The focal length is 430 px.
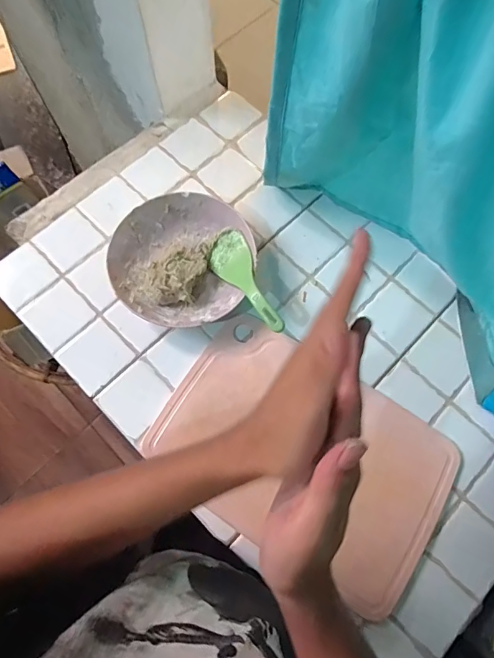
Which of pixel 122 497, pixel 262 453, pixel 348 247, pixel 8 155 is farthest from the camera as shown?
pixel 8 155

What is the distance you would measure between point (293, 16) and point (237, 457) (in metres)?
0.363

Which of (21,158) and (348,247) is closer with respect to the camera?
(348,247)

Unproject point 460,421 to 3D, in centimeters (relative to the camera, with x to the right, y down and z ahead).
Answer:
(28.1, 12.2, 56.2)

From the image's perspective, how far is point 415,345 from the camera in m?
0.591

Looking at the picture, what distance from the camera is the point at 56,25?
2.563 ft

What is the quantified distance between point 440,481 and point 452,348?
0.582ft

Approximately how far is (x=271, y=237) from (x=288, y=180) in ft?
0.277

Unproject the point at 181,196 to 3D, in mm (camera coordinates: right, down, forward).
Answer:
(-94, -189, 609)

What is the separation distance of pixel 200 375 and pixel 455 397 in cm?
34.1

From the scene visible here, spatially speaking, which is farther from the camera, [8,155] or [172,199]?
[8,155]

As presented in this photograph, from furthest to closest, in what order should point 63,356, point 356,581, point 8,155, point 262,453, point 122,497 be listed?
point 8,155 → point 63,356 → point 356,581 → point 122,497 → point 262,453

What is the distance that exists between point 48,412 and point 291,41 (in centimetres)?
137.6

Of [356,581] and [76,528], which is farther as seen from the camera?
[356,581]

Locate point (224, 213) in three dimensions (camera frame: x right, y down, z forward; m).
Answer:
(-0.032, -0.166, 0.612)

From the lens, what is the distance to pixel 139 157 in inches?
27.00

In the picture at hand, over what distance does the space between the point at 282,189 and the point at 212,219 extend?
0.126 m

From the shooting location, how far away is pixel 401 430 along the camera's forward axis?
21.69 inches

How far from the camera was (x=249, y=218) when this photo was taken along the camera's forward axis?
0.650 m

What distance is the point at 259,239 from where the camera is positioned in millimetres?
636

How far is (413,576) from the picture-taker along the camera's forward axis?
49.9 cm

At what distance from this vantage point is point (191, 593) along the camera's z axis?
35.4cm

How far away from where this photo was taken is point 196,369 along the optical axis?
56.8cm
